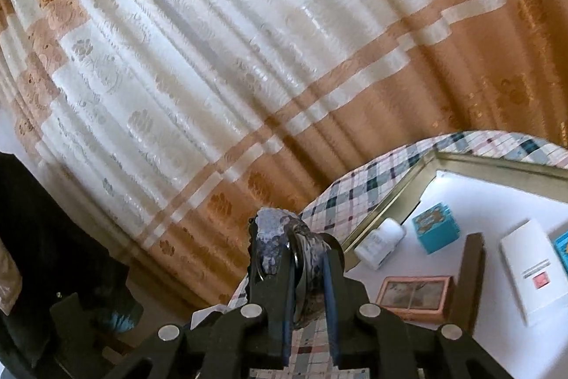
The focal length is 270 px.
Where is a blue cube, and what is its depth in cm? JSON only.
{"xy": [435, 225], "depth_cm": 24.7}
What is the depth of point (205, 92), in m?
0.597
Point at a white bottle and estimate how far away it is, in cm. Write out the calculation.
Location: (382, 241)
Opposite edges: (363, 262), (397, 222)
Size in the image = √((397 - 363)² + (262 - 222)²) = 52 px
True size ≈ 6.0 cm
Distance from the camera = focal length · true size / size in the image = 270 · 6.0 / 52 = 31.2 cm
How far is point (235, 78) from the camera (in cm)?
51.5
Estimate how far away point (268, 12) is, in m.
0.405
